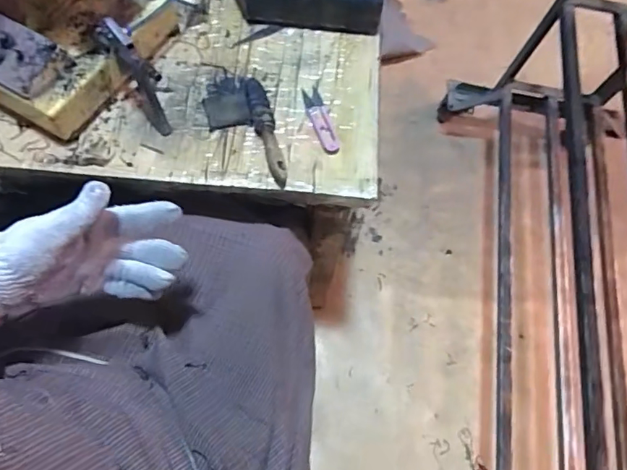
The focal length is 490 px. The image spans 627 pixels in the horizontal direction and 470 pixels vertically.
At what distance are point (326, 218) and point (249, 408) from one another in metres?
0.28

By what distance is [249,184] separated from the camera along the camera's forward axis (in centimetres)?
56.8

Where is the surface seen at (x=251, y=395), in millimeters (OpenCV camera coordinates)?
(-61, 157, 482)

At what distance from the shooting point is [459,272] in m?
1.06

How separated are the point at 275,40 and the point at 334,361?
0.62m

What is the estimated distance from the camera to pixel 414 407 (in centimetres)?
95.5

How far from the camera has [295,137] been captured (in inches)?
23.44

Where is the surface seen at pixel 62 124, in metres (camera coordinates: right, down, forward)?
(-0.275, -0.121, 0.542)

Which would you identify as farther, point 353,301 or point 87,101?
point 353,301

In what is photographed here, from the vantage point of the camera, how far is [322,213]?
0.65 meters

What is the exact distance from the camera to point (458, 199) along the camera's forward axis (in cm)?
113.6

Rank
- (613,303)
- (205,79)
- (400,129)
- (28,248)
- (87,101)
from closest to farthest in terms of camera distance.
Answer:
(28,248) → (87,101) → (205,79) → (613,303) → (400,129)

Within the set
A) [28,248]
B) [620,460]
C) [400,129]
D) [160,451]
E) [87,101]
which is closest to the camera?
[28,248]

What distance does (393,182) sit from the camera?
1.15 m

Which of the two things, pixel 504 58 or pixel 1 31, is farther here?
pixel 504 58

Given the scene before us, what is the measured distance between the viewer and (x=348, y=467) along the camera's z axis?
903mm

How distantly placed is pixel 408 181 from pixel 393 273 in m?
0.23

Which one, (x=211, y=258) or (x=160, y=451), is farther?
(x=211, y=258)

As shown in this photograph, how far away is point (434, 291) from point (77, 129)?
0.74 m

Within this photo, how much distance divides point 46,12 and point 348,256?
2.332 ft

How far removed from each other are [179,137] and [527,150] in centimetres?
93.3

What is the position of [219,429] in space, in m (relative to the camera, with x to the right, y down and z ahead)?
(-0.086, 0.178, 0.452)

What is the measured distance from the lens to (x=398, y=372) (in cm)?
97.8
